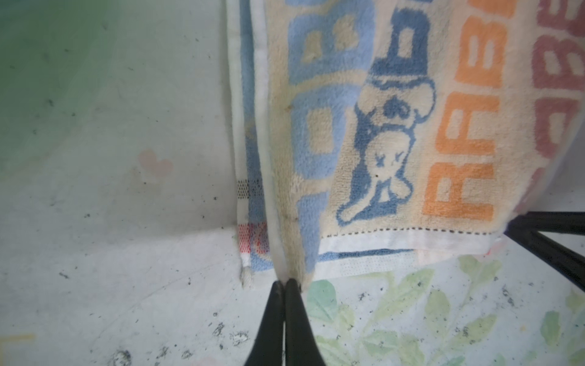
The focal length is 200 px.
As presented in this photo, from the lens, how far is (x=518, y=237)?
0.523ft

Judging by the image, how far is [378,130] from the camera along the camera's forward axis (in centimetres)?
11.7

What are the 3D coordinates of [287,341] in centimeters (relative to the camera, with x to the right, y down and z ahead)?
(0.1, 4.8, 6.4)

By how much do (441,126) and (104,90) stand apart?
18.4cm

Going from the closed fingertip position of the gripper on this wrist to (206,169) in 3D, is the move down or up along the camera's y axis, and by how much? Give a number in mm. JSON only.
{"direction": "up", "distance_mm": 54}

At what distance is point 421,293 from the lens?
16.8 cm

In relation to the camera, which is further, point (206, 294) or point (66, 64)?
point (206, 294)

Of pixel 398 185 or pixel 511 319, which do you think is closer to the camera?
pixel 398 185

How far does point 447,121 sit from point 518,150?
55 mm

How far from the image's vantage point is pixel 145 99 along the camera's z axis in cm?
10.1

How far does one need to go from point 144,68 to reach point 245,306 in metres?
0.14

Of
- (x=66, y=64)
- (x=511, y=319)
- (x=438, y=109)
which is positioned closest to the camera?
(x=66, y=64)

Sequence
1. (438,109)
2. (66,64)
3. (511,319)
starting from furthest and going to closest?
(511,319) > (438,109) > (66,64)

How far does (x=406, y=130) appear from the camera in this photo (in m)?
0.12

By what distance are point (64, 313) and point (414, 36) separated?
9.35 inches

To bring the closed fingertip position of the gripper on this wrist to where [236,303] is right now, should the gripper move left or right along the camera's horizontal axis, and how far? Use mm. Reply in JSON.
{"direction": "left", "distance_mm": 31}

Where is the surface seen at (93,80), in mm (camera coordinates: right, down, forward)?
(-89, -41, 95)

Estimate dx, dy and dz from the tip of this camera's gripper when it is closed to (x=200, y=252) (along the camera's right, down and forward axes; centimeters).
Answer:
(-5.0, -0.9, 2.7)

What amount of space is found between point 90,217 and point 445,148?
0.21 metres

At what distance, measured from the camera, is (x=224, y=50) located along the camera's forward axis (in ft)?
0.34

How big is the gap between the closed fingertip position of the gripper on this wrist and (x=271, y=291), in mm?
13

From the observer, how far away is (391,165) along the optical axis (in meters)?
0.12

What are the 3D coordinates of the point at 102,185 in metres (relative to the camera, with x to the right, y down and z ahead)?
(-0.093, 0.004, 0.104)

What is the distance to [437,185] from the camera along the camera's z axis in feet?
0.44

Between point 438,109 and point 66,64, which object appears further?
point 438,109

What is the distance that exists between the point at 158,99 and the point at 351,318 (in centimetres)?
18.6

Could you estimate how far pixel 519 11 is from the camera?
12.5 cm
